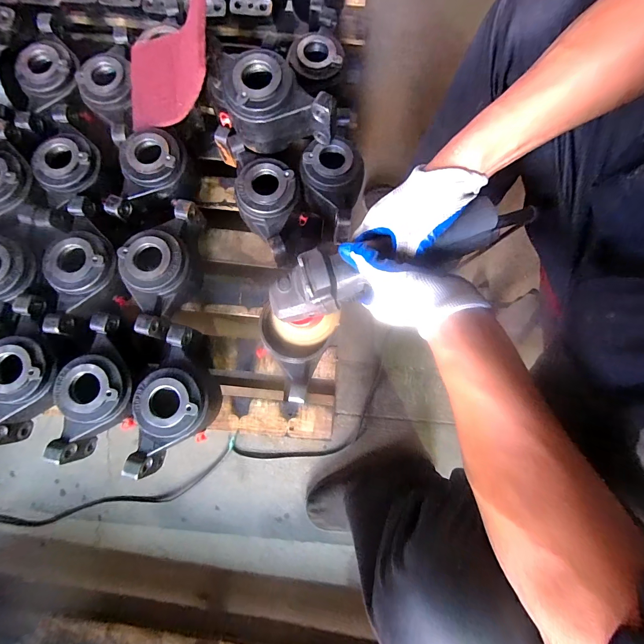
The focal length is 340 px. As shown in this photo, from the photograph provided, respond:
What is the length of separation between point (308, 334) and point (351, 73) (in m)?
0.608

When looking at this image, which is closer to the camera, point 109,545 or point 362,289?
point 362,289

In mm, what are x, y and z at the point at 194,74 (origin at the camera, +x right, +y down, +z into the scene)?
(-187, -362, 495)

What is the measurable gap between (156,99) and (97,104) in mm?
118

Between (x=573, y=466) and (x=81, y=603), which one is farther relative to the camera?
(x=81, y=603)

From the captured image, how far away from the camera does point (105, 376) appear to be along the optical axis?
499 mm

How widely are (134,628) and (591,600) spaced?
77.1 cm

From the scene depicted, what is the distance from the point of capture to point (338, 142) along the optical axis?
0.577 meters

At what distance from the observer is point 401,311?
1.116 feet

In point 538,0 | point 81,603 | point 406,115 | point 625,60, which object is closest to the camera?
point 625,60

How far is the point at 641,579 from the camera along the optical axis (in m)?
0.169

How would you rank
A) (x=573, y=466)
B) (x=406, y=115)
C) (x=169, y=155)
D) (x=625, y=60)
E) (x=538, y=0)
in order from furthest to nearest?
(x=406, y=115) > (x=169, y=155) > (x=538, y=0) > (x=625, y=60) > (x=573, y=466)

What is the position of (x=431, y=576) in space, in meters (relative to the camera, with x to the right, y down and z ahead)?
(0.072, 0.167, 0.222)

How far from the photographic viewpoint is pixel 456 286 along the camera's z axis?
304 millimetres

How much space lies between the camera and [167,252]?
0.528 meters

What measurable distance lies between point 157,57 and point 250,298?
441 mm

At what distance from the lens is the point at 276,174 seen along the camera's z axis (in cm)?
56.4

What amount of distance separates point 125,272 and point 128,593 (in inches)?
23.47

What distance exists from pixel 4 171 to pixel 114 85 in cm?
23.3

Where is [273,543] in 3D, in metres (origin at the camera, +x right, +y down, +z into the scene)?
(-0.092, 0.421, 0.644)

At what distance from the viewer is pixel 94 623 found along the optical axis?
0.620 m

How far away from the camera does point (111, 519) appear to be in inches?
25.71

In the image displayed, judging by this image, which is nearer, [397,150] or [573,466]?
[573,466]
